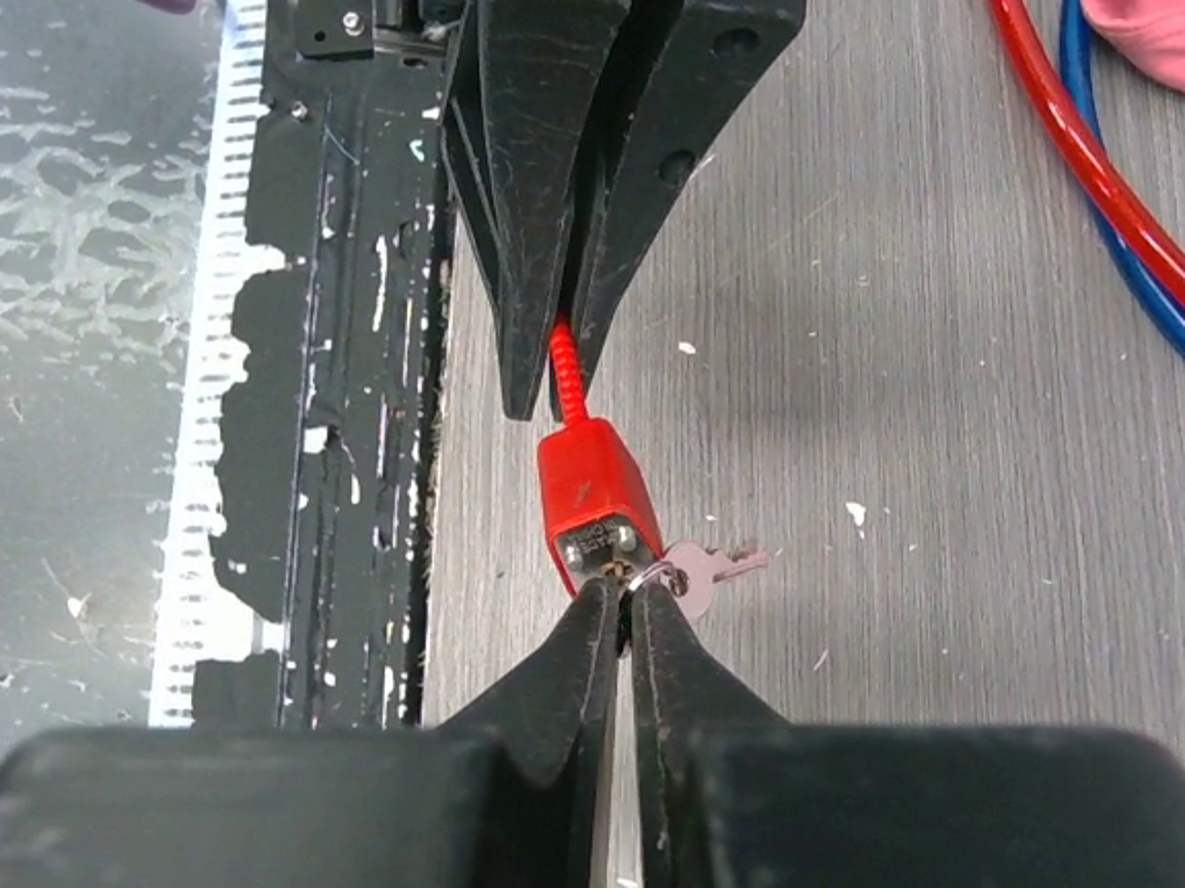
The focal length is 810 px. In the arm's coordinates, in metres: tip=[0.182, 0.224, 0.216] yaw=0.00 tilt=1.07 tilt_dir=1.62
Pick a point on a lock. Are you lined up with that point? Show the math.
Lock: at (591, 492)
Going straight down, the gripper lands at: (677, 634)
Offset right in the picture ≈ -0.006 m
Offset up in the picture ≈ 0.020 m
Picture right, in the arm's axes = (cos(yaw), sin(yaw)) = (cos(0.00), sin(0.00)) = (1.000, 0.000)
Picture up, in the arm's axes = (-sin(yaw), cos(yaw)) = (0.000, 1.000)
Move = offset right · picture right + offset up · picture up = -0.006 · (1.000, 0.000) + 0.020 · (0.000, 1.000) = (-0.006, 0.020) m
New position = tip + move = (0.182, 0.224) + (-0.006, 0.020) = (0.176, 0.244) m
Length of the move = √((-0.006)² + 0.020²) = 0.021 m
Lined up (within 0.02 m)? 0.021 ≥ 0.02, so no
